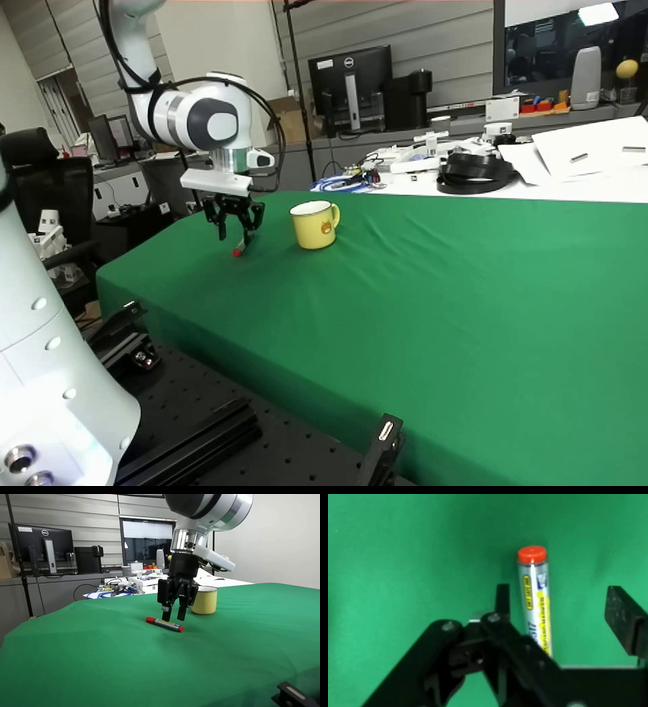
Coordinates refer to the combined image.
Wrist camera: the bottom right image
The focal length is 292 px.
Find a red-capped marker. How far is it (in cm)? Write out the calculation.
Pixel: (536, 603)
Edge pixels: (523, 602), (549, 600)
Size in pixels = sqrt((549 - 523)^2 + (602 - 600)^2) = 26 px
True size ≈ 1.6 cm
Depth = focal length * true size / size in pixels = 292 * 1.6 / 26 = 18.0 cm
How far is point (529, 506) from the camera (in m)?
0.174
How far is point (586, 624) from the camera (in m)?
0.220
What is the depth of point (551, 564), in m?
0.193
